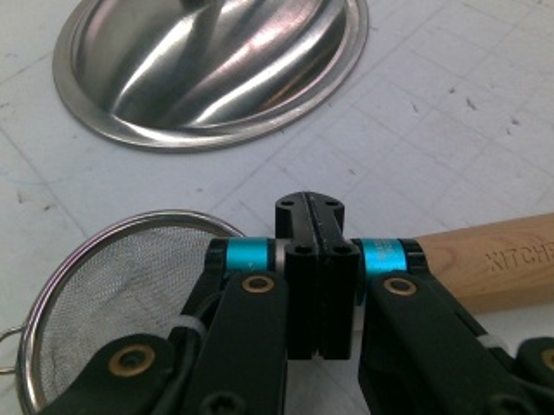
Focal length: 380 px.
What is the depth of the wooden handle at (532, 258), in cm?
10.5
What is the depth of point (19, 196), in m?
0.142
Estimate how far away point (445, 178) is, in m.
0.129
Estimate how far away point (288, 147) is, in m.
0.141
